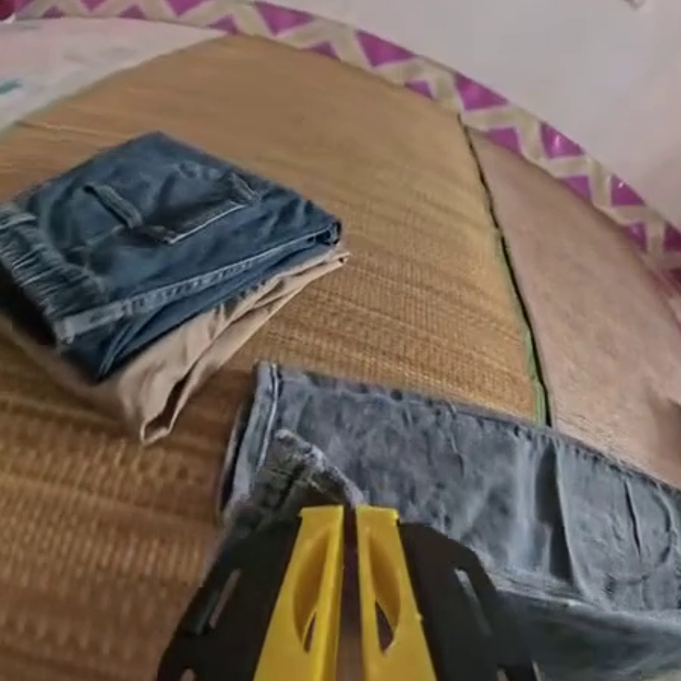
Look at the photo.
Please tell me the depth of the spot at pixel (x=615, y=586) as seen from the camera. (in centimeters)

It's roughly 46.6 cm from the lens.

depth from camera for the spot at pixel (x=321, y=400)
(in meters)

Maybe 0.480 m.

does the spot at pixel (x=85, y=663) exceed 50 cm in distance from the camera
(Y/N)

N

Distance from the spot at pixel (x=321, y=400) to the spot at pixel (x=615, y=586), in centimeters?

It's about 50.0 cm.

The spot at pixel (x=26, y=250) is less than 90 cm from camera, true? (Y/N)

Y

